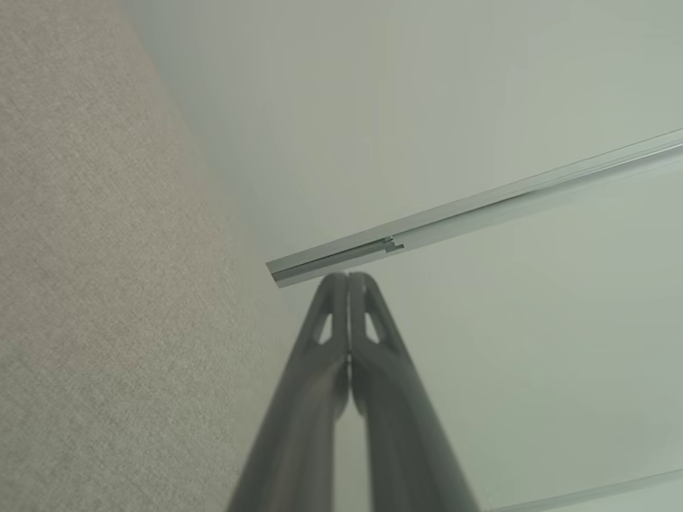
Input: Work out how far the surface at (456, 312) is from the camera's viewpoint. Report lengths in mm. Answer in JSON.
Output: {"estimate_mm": 893}
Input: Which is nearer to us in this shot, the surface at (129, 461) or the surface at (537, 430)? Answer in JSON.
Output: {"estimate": "surface at (129, 461)"}
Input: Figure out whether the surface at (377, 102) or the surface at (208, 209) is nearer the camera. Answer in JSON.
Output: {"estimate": "surface at (208, 209)"}
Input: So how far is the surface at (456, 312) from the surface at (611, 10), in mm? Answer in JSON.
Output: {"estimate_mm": 565}
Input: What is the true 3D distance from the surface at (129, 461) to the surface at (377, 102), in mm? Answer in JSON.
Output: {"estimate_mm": 583}
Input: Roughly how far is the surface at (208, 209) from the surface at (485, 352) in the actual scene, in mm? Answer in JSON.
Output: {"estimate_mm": 774}
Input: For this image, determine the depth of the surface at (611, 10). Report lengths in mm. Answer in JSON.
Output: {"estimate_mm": 590}
